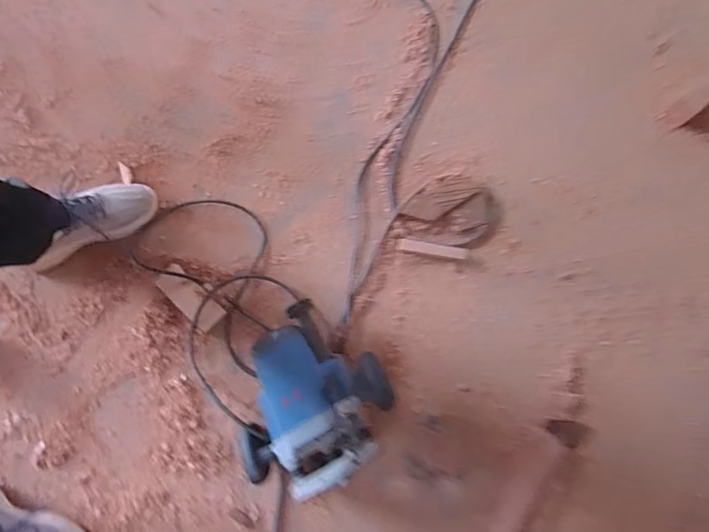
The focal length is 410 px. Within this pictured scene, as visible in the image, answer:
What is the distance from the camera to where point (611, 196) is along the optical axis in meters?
0.897

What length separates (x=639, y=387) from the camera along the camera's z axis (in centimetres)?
77.9

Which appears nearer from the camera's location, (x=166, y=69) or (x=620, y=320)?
(x=620, y=320)

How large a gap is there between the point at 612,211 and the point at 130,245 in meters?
1.010

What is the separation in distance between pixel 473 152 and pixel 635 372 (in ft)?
1.822

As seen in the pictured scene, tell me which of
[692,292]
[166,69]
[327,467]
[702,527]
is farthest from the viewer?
[166,69]

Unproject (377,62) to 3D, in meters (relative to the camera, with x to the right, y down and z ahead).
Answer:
(0.057, -0.499, 1.012)

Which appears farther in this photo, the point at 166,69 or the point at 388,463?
the point at 166,69

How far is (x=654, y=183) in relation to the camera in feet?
2.976

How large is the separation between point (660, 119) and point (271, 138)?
91.2 centimetres

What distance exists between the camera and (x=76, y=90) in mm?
936

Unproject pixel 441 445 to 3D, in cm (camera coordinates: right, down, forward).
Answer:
(15.7, 32.5, 74.6)

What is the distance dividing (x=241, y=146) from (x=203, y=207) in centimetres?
16.7

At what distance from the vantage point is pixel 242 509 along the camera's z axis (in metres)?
0.705

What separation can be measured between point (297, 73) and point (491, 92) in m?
0.468

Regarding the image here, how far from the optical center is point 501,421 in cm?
75.6

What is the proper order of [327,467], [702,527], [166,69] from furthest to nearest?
[166,69] → [702,527] → [327,467]

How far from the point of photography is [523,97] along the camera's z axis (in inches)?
38.23

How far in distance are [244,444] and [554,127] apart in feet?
3.063

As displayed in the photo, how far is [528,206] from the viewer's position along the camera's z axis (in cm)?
91.3

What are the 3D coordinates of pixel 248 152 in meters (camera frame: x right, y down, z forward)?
(-0.234, -0.251, 0.912)

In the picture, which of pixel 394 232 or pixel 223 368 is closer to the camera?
pixel 223 368

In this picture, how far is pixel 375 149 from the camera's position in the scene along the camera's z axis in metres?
0.938
